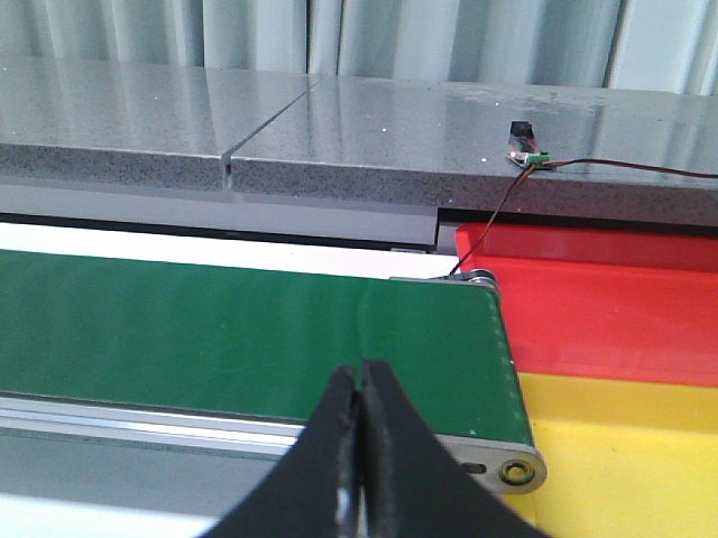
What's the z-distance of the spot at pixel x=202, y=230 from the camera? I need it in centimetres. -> ~62.1 cm.
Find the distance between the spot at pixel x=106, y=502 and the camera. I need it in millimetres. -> ~305 mm.
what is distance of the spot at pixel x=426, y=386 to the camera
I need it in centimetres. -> ~29.3 cm.
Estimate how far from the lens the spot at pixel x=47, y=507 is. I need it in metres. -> ~0.301 m.
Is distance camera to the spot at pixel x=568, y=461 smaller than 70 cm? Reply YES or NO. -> YES.
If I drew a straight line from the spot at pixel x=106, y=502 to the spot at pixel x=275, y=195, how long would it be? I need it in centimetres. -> ~34.3 cm.
